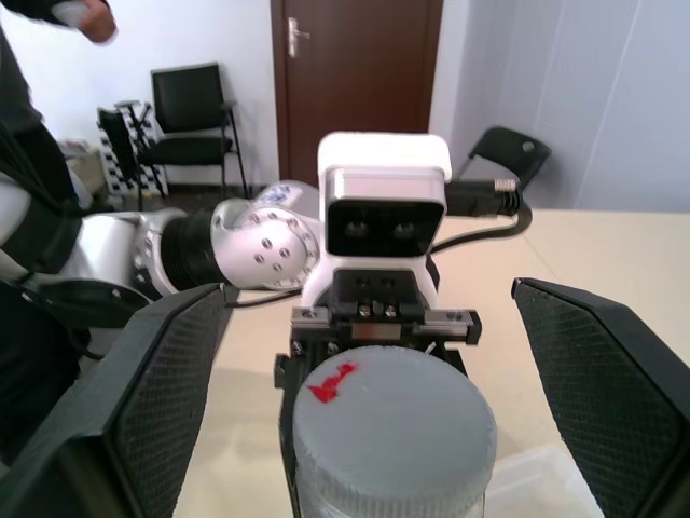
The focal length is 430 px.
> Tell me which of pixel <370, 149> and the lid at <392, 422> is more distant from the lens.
pixel <370, 149>
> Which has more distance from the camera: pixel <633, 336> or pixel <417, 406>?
pixel <417, 406>
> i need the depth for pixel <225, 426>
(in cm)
32.8
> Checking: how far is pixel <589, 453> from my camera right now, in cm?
7.4
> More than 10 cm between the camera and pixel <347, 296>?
yes
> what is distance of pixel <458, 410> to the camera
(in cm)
10.0
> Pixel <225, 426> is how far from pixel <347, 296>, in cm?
21.6
